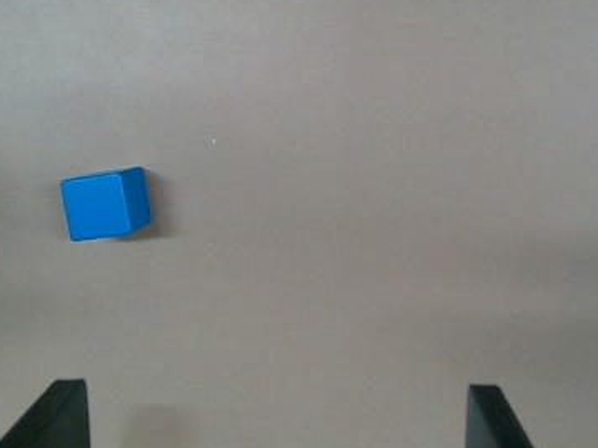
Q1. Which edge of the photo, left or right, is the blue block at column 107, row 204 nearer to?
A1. left

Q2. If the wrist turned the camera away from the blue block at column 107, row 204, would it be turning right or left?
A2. right

